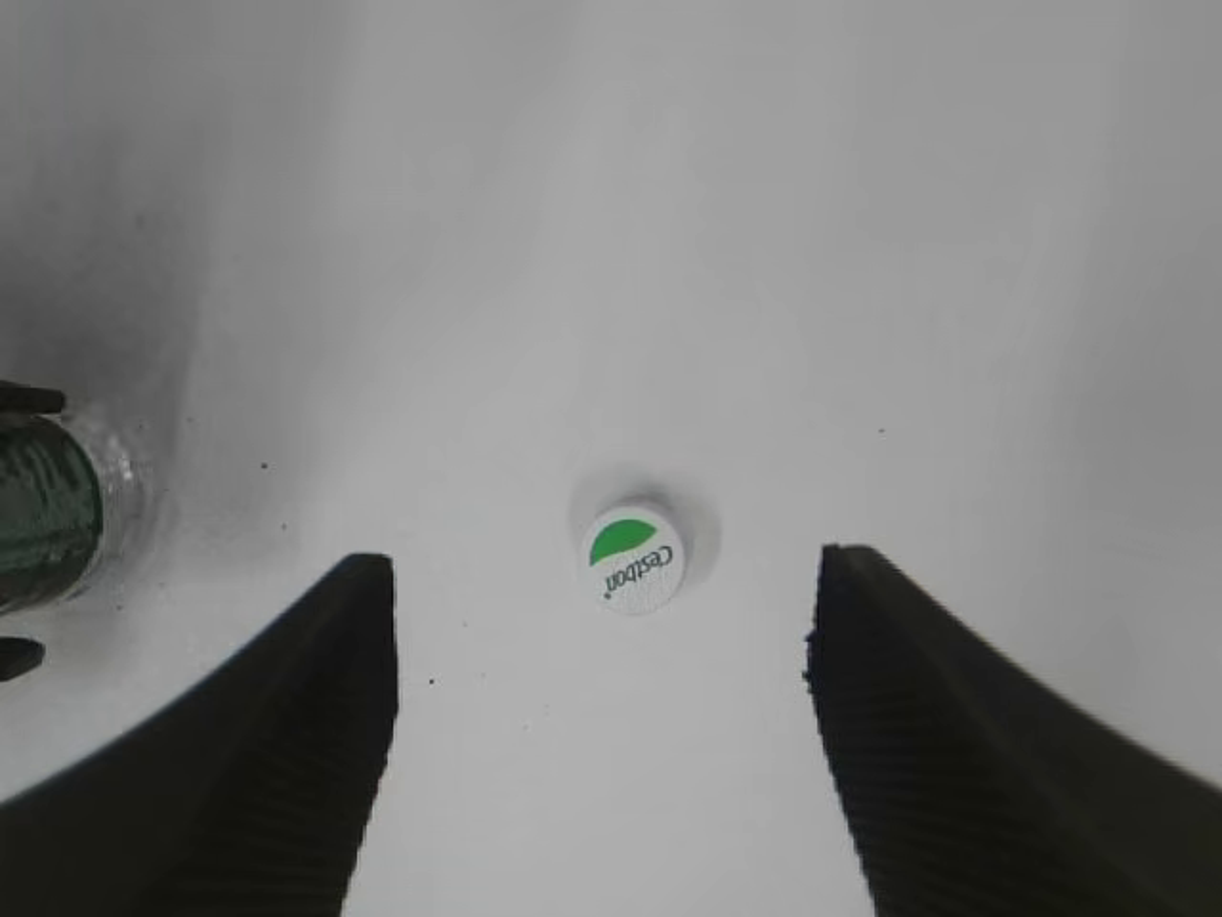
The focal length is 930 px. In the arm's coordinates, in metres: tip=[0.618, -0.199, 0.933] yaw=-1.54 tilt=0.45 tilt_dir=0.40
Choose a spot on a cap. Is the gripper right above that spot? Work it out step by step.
Cap: pixel (631, 554)
Going straight down, the gripper lands at: (689, 501)
Error right in the image ≈ -0.016 m
Error up in the image ≈ -0.015 m
Image right, in the arm's axes = (cos(yaw), sin(yaw)) = (cos(-1.54), sin(-1.54)) = (0.031, -1.000)
Image up, in the arm's axes = (-sin(yaw), cos(yaw)) = (1.000, 0.031)
Move = error right · image right + error up · image up = -0.016 · (0.031, -1.000) + (-0.015) · (1.000, 0.031) = (-0.015, 0.016) m
Target = tip + move = (0.618, -0.199) + (-0.015, 0.016) = (0.603, -0.183) m
Length of the move = √((-0.015)² + 0.016²) = 0.022 m
Lined up (within 0.02 m)? 0.022 ≥ 0.02, so no
